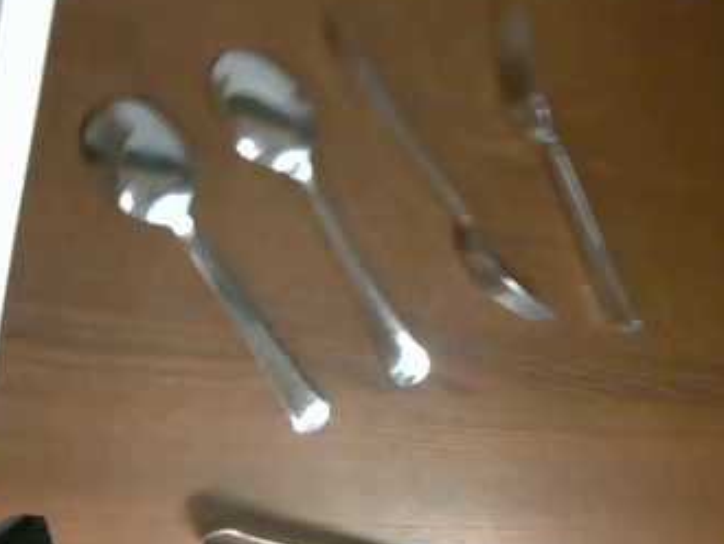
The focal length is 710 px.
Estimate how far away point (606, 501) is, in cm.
42.4
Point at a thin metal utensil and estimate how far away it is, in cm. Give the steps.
Pixel: (529, 106)
Edge pixels: (501, 17), (616, 328)
Span in the image = sqrt((616 - 501)**2 + (328 - 17)**2) = 332 px
True span ~ 19.2 cm
Distance from the camera = focal length * true span / span in the image = 710 * 19.2 / 332 = 41.1 cm
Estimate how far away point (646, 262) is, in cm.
43.0
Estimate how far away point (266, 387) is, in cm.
36.4
